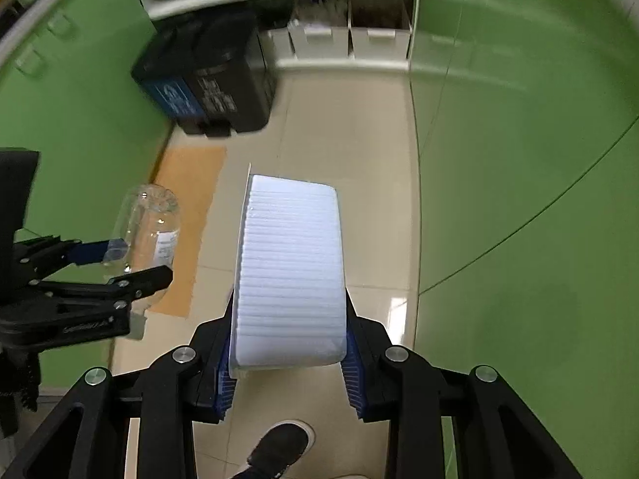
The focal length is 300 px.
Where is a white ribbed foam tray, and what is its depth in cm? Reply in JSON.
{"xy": [288, 286], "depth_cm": 10.0}
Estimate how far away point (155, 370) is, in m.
0.068
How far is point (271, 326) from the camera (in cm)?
9.1
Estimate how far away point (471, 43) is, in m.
0.335
